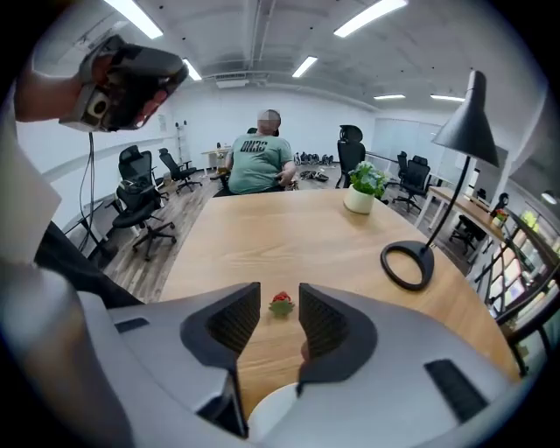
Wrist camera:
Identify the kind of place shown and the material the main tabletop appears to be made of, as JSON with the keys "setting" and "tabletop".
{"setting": "office or workshop", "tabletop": "wood"}
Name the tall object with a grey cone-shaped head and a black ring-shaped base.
It is a desk lamp.
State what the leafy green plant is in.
a white pot
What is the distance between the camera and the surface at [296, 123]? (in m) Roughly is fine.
4.1
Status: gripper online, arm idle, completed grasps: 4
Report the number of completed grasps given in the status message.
4 grasps
